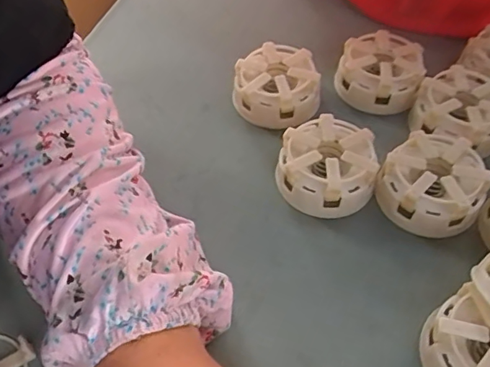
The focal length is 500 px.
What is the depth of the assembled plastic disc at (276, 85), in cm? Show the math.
Edge pixels: (233, 85), (320, 85)
Physical size ≈ 6.7 cm
Apparent size = 320 - 233 = 87 px
Depth = focal length * physical size / apparent size = 500 * 6.7 / 87 = 38.5 cm
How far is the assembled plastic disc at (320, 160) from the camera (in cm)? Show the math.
Edge pixels: (328, 113), (328, 219)
Physical size ≈ 7.2 cm
Apparent size = 219 - 113 = 106 px
Depth = focal length * physical size / apparent size = 500 * 7.2 / 106 = 34.0 cm
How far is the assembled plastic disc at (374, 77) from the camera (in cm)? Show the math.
Edge pixels: (335, 72), (426, 72)
Physical size ≈ 7.3 cm
Apparent size = 426 - 335 = 91 px
Depth = focal length * physical size / apparent size = 500 * 7.3 / 91 = 40.1 cm
